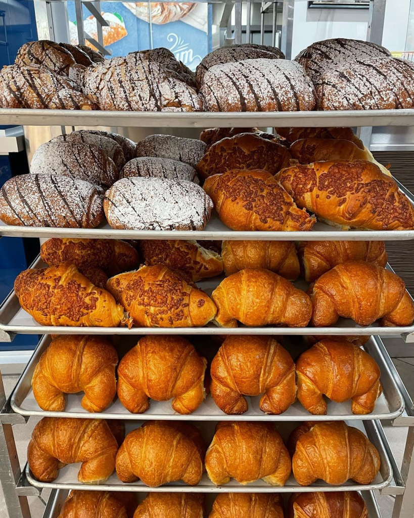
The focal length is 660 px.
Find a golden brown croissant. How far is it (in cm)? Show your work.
Location: (255, 202)
Endpoints: (203, 184), (313, 223)
Span in pixels = √((313 - 203)² + (223 - 184)²) = 117 px
Actual span ≈ 17.7 cm
Distance = focal length · actual span / span in pixels = 660 · 17.7 / 117 = 99.8 cm
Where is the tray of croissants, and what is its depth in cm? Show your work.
Location: (209, 378)
Endpoints: (23, 378), (392, 381)
Span in pixels = √((392 - 23)² + (381 - 378)²) = 369 px
Actual span ≈ 61.4 cm
Distance = focal length · actual span / span in pixels = 660 · 61.4 / 369 = 109.8 cm
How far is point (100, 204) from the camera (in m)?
1.003
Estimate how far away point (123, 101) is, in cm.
92.3
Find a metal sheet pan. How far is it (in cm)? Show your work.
Location: (209, 406)
Endpoints: (13, 397), (401, 397)
Span in pixels = 401 - 13 = 388 px
Actual span ≈ 65.9 cm
Distance = focal length · actual span / span in pixels = 660 · 65.9 / 388 = 112.1 cm
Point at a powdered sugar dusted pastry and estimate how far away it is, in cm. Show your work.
Location: (138, 86)
Endpoints: (84, 76), (200, 99)
Span in pixels = √((200 - 84)² + (99 - 76)²) = 118 px
Actual span ≈ 16.8 cm
Distance = focal length · actual span / span in pixels = 660 · 16.8 / 118 = 94.0 cm
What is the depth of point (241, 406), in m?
1.083
